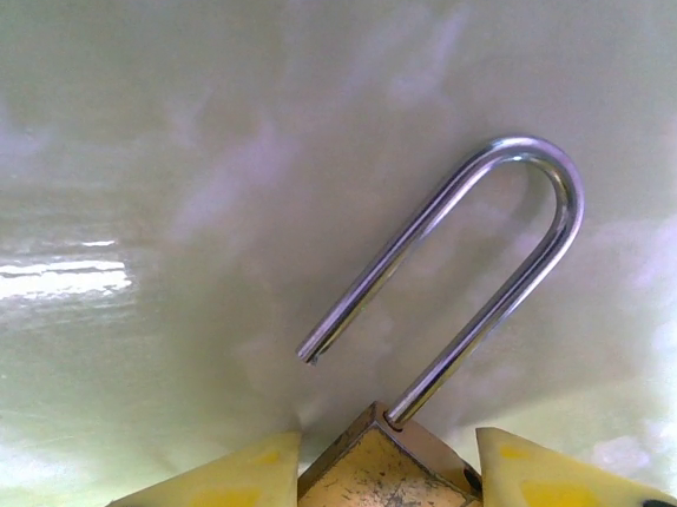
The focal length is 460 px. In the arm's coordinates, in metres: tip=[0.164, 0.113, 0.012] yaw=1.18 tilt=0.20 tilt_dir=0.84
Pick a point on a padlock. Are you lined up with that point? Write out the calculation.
Padlock: at (383, 493)
Going straight down, the gripper lands at: (389, 455)
Gap right in the picture ≈ -0.002 m
Gap up in the picture ≈ 0.000 m
Picture right, in the arm's axes = (cos(yaw), sin(yaw)) = (cos(1.18), sin(1.18)) = (0.381, 0.925)
Picture up, in the arm's axes = (-sin(yaw), cos(yaw)) = (-0.925, 0.381)
Move = gap right * picture right + gap up * picture up = -0.002 * (0.381, 0.925) + 0.000 * (-0.925, 0.381) = (-0.001, -0.002) m
Target = tip + move = (0.164, 0.113) + (-0.001, -0.002) = (0.163, 0.111) m
Distance to move = sqrt((-0.001)^2 + (-0.002)^2) = 0.002 m
Lined up (within 0.02 m)? 0.002 < 0.02, so yes
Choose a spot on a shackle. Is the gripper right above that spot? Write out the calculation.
Shackle: at (543, 256)
Going straight down, the gripper lands at: (389, 455)
Gap right in the picture ≈ 0.030 m
Gap up in the picture ≈ 0.039 m
Picture right, in the arm's axes = (cos(yaw), sin(yaw)) = (cos(1.18), sin(1.18)) = (0.381, 0.925)
Picture up, in the arm's axes = (-sin(yaw), cos(yaw)) = (-0.925, 0.381)
Move = gap right * picture right + gap up * picture up = 0.030 * (0.381, 0.925) + 0.039 * (-0.925, 0.381) = (-0.025, 0.043) m
Target = tip + move = (0.164, 0.113) + (-0.025, 0.043) = (0.139, 0.156) m
Distance to move = sqrt((-0.025)^2 + 0.043^2) = 0.050 m
Lined up (within 0.02 m)? 0.050 >= 0.02, so no
